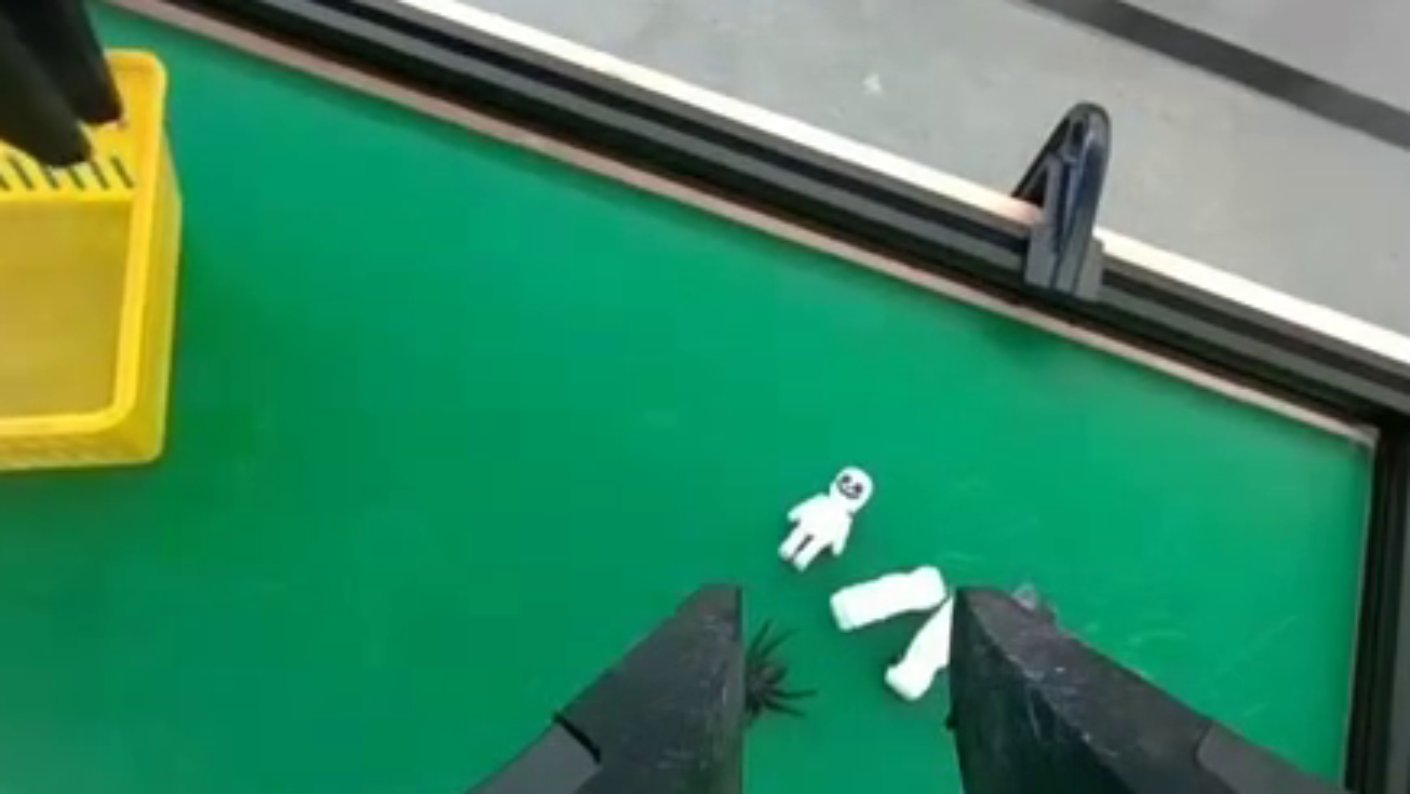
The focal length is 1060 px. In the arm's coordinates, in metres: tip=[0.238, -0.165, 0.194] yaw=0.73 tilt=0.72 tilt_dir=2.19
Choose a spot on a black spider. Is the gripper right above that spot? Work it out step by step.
Black spider: pixel (773, 698)
Spot straight below the gripper: (741, 779)
Offset right in the picture ≈ 0.009 m
Offset up in the picture ≈ 0.023 m
Picture right, in the arm's axes = (cos(yaw), sin(yaw)) = (cos(0.73), sin(0.73)) = (0.745, 0.667)
Picture up, in the arm's axes = (-sin(yaw), cos(yaw)) = (-0.667, 0.745)
Move = offset right * picture right + offset up * picture up = 0.009 * (0.745, 0.667) + 0.023 * (-0.667, 0.745) = (-0.009, 0.023) m
New position = tip + move = (0.238, -0.165) + (-0.009, 0.023) = (0.229, -0.142) m
Length of the move = sqrt((-0.009)^2 + 0.023^2) = 0.025 m
Lined up (within 0.02 m)? 0.025 >= 0.02, so no
